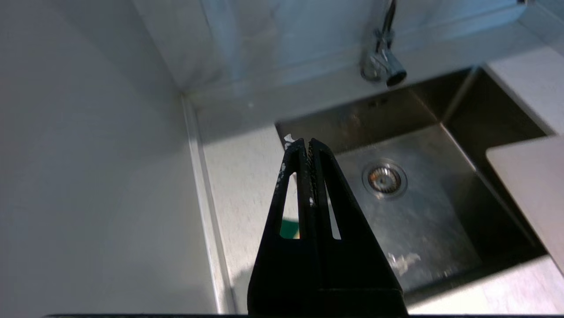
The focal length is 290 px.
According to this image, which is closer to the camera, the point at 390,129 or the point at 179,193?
the point at 179,193

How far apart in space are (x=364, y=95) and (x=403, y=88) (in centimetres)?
7.8

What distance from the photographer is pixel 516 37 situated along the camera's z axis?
1.904 ft

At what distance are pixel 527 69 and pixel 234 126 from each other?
56.1cm

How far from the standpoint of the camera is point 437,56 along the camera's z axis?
556mm

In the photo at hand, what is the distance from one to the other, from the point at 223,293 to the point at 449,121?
2.007 feet

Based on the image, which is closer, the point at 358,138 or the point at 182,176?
the point at 182,176

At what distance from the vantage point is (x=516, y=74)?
0.536 m

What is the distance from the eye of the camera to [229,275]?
379 mm

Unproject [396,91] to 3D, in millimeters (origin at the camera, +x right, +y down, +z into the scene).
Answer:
(210, -130, 527)

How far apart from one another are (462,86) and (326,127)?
0.293 meters

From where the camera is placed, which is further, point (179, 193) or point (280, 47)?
point (280, 47)

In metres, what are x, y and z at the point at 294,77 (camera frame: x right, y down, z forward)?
(0.021, -0.153, 0.515)

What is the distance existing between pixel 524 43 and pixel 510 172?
1.067 feet

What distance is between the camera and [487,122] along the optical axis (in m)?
0.563

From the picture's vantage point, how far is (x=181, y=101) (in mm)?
472

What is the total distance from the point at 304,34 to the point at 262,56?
0.246ft

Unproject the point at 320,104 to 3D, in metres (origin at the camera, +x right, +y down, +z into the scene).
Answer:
(0.071, -0.105, 0.525)

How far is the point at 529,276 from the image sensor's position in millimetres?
375

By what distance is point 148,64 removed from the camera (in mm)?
350

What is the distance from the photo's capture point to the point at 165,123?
354 millimetres
